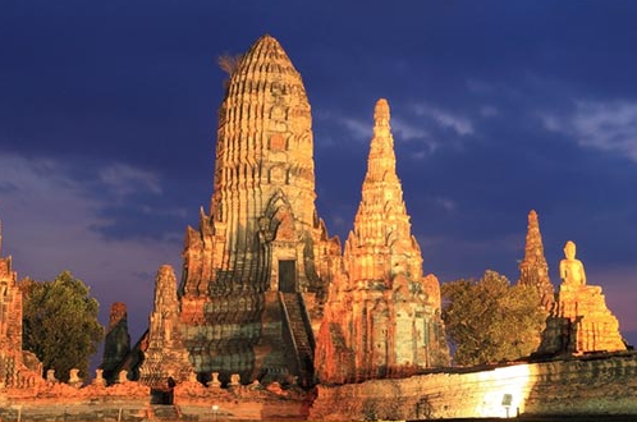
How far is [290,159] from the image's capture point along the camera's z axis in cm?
6371

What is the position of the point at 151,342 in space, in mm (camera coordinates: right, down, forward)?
(-7075, 5557, 48012)

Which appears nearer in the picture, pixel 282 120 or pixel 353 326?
pixel 353 326

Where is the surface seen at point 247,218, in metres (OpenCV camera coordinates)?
(-3.93, 0.39, 62.82)

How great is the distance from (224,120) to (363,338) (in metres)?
25.4

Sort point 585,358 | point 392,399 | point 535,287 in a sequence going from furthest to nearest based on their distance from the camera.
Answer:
point 535,287, point 392,399, point 585,358

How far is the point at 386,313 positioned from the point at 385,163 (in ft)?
20.9

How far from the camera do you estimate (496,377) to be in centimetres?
2901

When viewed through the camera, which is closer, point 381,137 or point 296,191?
point 381,137

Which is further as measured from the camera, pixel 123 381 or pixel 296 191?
pixel 296 191

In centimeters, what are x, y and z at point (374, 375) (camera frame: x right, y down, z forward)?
(207, 610, 4210)

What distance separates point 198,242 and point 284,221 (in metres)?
5.45

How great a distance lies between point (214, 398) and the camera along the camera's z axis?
44.4 m

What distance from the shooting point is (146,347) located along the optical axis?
51745 mm

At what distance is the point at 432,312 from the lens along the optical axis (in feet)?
144

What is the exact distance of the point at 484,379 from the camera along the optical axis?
3027 centimetres

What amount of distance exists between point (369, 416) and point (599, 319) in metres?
13.2

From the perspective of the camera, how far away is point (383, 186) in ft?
148

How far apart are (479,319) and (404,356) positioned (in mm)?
24709

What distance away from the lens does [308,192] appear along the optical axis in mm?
64026

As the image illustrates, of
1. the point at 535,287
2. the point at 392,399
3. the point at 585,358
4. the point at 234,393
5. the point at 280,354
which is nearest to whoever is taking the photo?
the point at 585,358

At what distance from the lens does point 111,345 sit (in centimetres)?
6014

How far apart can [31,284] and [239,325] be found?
42.1 feet
